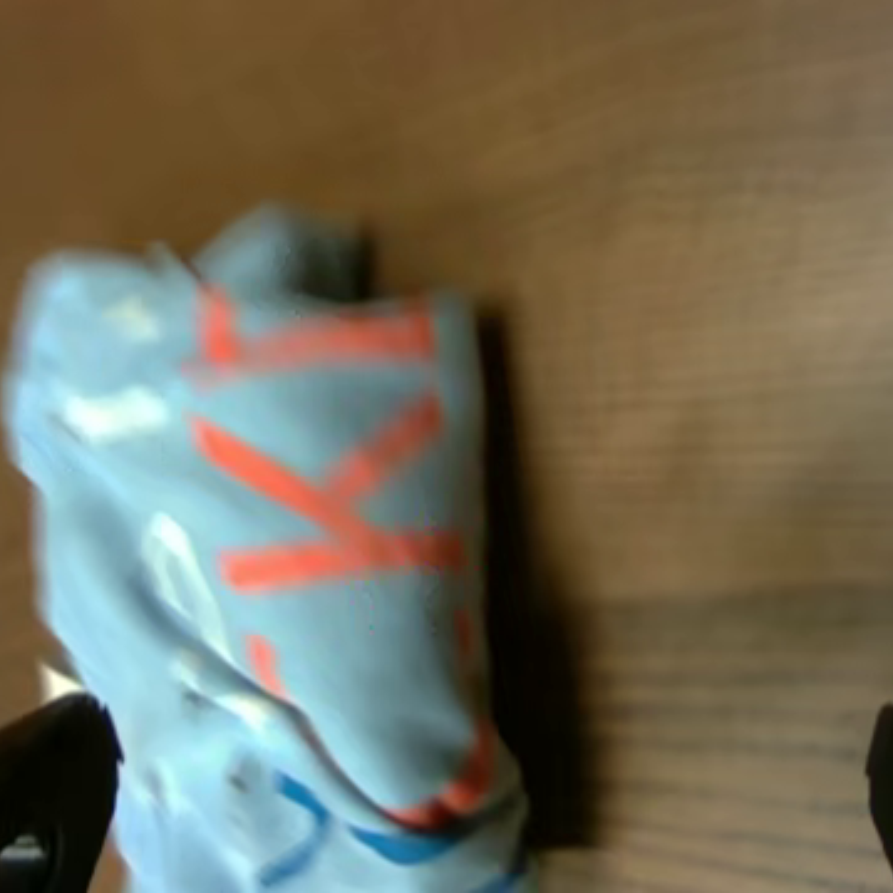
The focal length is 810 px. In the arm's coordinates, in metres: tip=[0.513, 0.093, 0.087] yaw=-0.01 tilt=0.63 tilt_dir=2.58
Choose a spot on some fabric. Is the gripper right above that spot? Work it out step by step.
Fabric: pixel (241, 410)
Where the gripper would land: (719, 567)
Error right in the picture ≈ -0.090 m
Error up in the picture ≈ 0.032 m
Picture right, in the arm's axes = (cos(yaw), sin(yaw)) = (cos(-0.01), sin(-0.01)) = (1.000, -0.010)
Picture up, in the arm's axes = (-sin(yaw), cos(yaw)) = (0.010, 1.000)
Move = error right × picture right + error up × picture up = -0.090 × (1.000, -0.010) + 0.032 × (0.010, 1.000) = (-0.090, 0.033) m
New position = tip + move = (0.513, 0.093) + (-0.090, 0.033) = (0.423, 0.126) m
Length of the move = √((-0.090)² + 0.033²) = 0.096 m
Lined up (within 0.02 m)? 0.096 ≥ 0.02, so no
